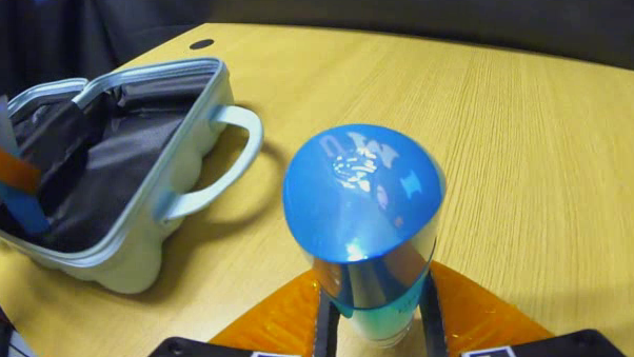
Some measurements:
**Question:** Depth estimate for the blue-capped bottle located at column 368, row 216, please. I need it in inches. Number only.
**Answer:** 2.7

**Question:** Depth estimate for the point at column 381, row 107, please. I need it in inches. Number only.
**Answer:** 15.9

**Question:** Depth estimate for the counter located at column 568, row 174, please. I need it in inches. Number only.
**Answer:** 10.9

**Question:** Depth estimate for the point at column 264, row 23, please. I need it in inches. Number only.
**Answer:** 26.2

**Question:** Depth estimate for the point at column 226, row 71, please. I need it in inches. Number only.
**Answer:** 14.8

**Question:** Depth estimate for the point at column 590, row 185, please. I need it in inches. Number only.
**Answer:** 10.1

